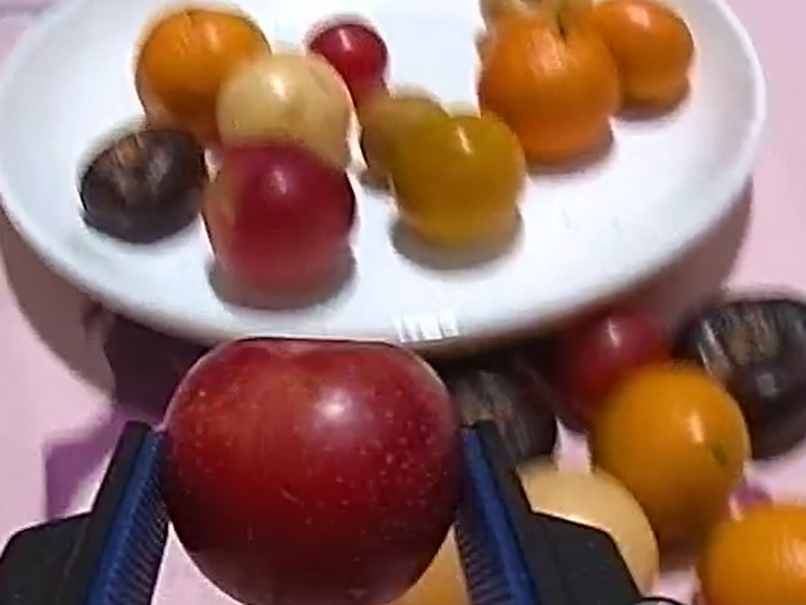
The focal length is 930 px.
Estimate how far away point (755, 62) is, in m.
0.273
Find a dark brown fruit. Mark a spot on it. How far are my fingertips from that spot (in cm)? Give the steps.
Where the fingertips would meet: pixel (304, 463), depth ≈ 13.1 cm
Dark brown fruit: pixel (139, 189), depth ≈ 26.9 cm
Forward = object depth − fingertip depth = 26.9 − 13.1 = 13.8 cm
Right of the fingertips ≈ -4.8 cm
Down from the fingertips ≈ -4.4 cm
Distance = √(forward² + right² + down²) = √(13.8² + (-4.8)² + (-4.4)²) = 15.3 cm
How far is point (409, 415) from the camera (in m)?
0.109
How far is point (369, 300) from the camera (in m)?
0.253
